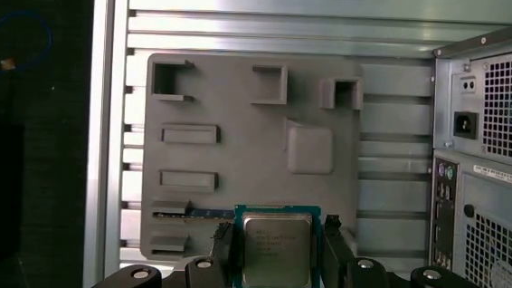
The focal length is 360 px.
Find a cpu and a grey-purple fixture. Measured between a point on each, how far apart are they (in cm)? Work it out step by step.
Cpu: at (277, 248), depth: about 15.1 cm
Grey-purple fixture: at (240, 147), depth: about 36.4 cm
Offset in the image plane: about 2.8 cm
Depth offset = 36.4 - 15.1 = 21.3 cm
Straight-line distance = sqrt(offset in the image plane^2 + depth offset^2) = sqrt(2.8^2 + 21.3^2) = 21.5 cm
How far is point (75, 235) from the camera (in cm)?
122.0
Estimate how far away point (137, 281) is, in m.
0.097
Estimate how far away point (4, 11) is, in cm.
123.9
